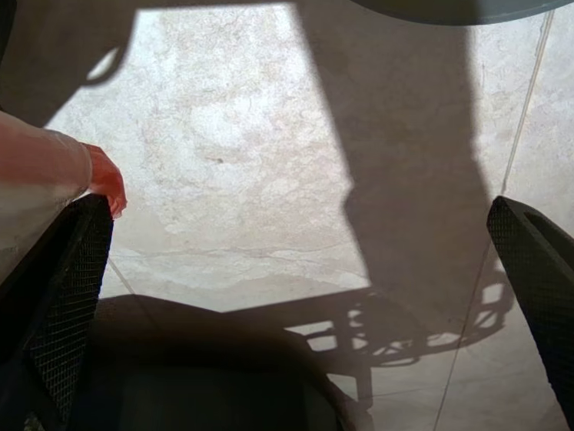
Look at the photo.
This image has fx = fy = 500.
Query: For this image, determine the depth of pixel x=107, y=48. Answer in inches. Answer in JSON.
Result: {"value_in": 10.0}
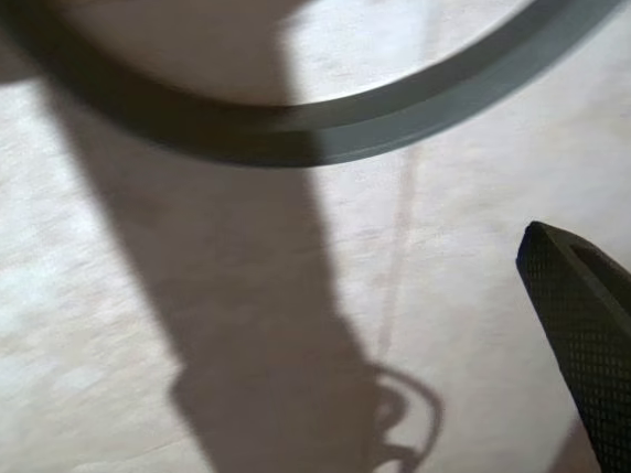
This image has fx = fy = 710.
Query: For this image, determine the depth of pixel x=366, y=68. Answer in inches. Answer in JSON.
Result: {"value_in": 10.6}
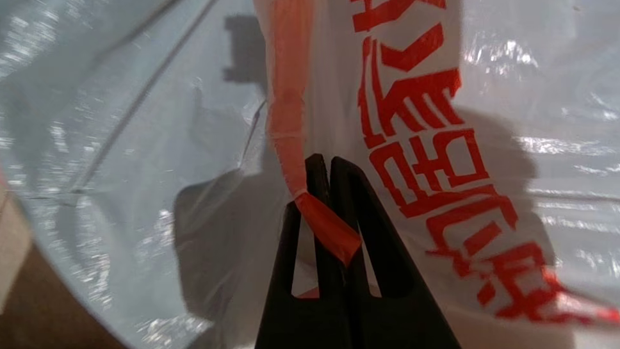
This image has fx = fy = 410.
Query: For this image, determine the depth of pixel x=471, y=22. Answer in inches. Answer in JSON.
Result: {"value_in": 5.9}
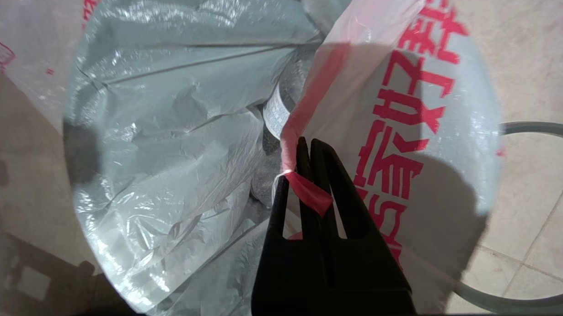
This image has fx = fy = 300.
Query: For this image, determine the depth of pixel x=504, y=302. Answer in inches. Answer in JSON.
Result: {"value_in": 15.4}
